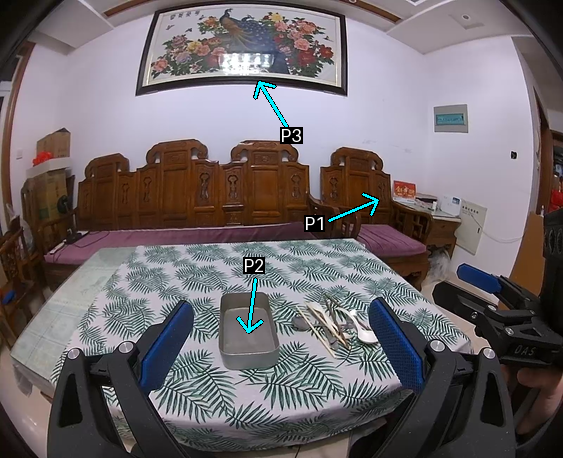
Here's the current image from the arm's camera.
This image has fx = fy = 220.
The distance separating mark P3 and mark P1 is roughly 142 cm.
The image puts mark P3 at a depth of 139 cm.
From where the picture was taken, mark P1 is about 178 cm away.
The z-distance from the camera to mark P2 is 49 cm.
